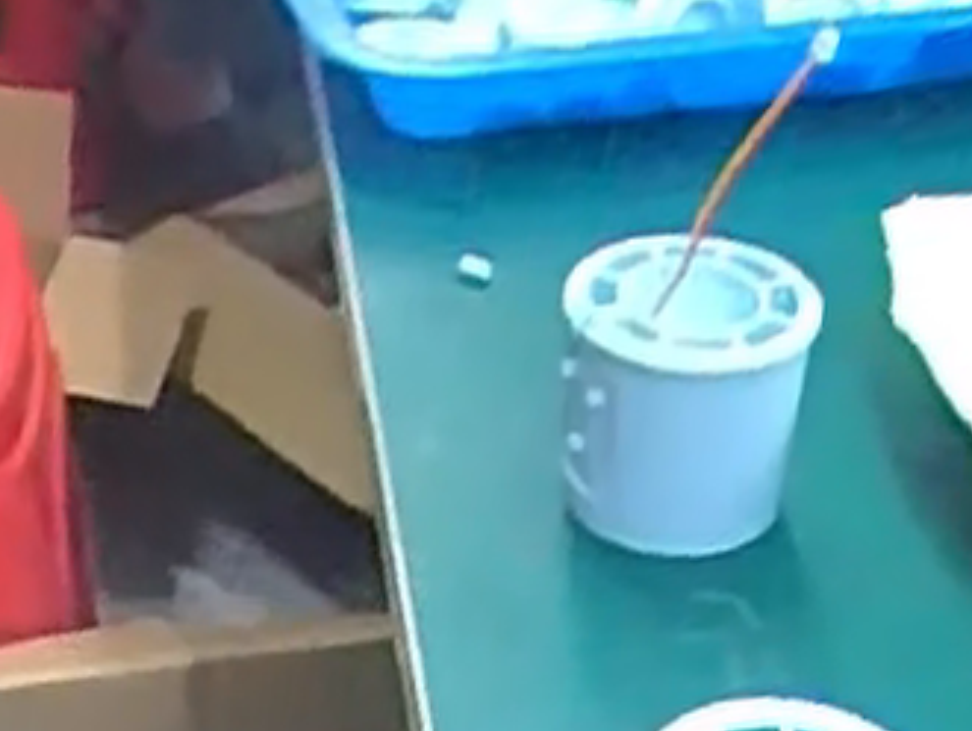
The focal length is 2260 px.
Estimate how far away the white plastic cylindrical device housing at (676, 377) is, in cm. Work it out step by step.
Endpoints: (684, 235), (684, 560)
Actual span ≈ 7.3 cm
Span in the image = 560 - 235 = 325 px
Distance = focal length × actual span / span in the image = 2260 × 7.3 / 325 = 50.8 cm
